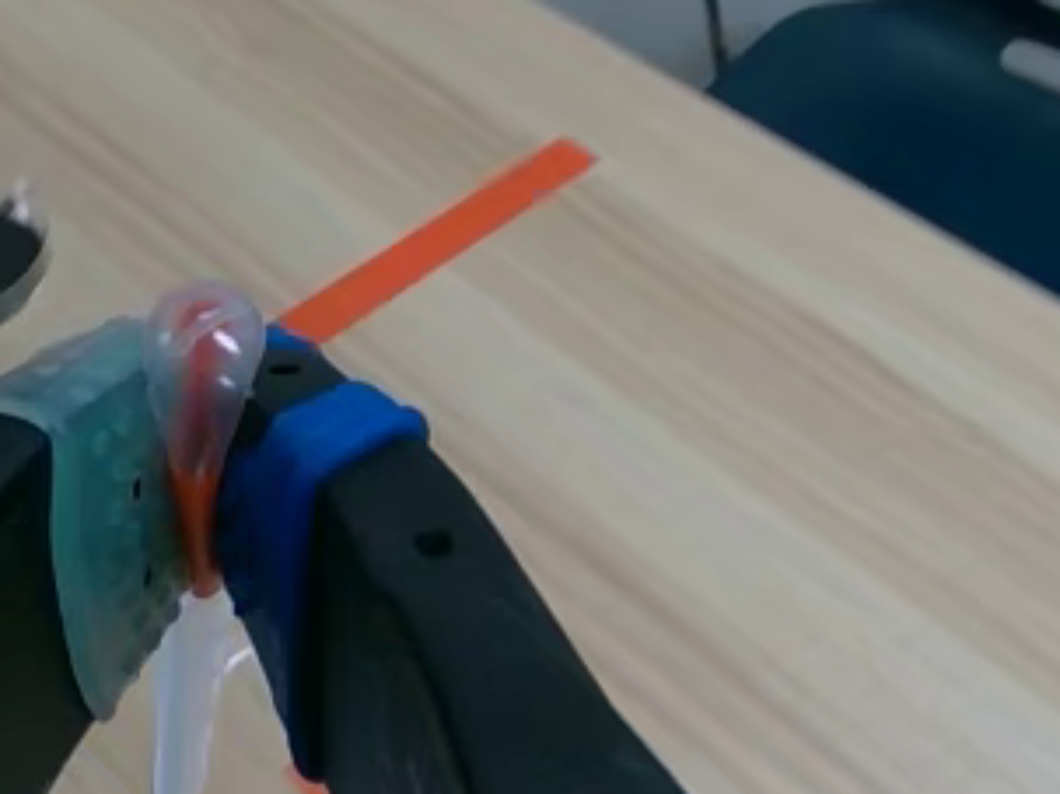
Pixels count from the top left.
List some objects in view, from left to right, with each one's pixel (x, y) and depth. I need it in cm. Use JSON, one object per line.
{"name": "bright blue plastic object", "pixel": [267, 491], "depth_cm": 10.5}
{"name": "orange tape strip", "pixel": [344, 302], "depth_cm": 49.1}

